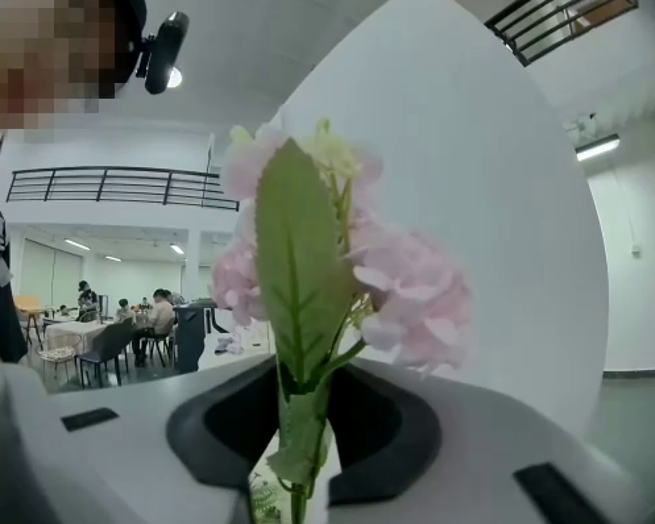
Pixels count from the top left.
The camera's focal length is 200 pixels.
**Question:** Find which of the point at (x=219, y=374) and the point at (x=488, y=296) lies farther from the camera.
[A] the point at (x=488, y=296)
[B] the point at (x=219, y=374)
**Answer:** A

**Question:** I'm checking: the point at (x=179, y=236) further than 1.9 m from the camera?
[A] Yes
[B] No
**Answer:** A

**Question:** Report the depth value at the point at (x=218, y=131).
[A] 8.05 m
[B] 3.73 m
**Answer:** B

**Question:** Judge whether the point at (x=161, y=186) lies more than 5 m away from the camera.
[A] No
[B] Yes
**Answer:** A

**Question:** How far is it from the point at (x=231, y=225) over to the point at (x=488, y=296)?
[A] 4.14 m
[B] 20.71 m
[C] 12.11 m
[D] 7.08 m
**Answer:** A

